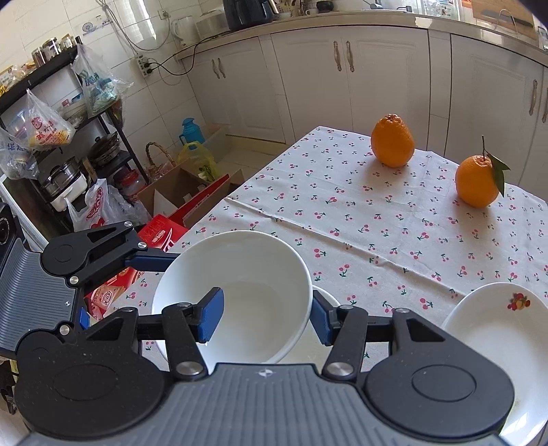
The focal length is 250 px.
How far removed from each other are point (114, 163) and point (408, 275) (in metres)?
1.512

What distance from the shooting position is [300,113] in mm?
1252

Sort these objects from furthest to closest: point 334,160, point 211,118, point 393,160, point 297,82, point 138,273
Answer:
point 211,118, point 297,82, point 138,273, point 334,160, point 393,160

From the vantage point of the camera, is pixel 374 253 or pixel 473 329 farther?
pixel 374 253

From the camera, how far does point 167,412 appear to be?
0.131 ft

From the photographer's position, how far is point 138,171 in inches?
53.77

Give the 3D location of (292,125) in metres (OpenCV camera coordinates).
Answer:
(0.156, -0.627, 1.354)

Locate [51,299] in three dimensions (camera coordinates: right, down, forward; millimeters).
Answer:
(-146, 44, 125)

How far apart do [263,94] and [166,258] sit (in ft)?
4.610

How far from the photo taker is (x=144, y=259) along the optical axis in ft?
0.593

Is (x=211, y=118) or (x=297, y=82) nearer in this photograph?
(x=297, y=82)

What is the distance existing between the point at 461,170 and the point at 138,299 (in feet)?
1.749

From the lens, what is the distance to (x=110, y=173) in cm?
121.1

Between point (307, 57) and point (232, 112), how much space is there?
0.762 m

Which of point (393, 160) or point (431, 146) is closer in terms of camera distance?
point (393, 160)

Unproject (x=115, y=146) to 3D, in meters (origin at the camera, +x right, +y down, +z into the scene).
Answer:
(-0.895, -0.534, 1.276)

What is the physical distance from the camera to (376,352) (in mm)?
224

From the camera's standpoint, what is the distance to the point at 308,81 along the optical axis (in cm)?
106.9

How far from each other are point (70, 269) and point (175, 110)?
6.031 ft

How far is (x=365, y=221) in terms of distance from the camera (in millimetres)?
345

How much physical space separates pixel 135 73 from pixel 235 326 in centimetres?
181.7

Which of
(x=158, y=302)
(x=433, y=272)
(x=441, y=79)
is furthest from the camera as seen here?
(x=441, y=79)

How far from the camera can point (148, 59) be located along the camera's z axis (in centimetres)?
127.5
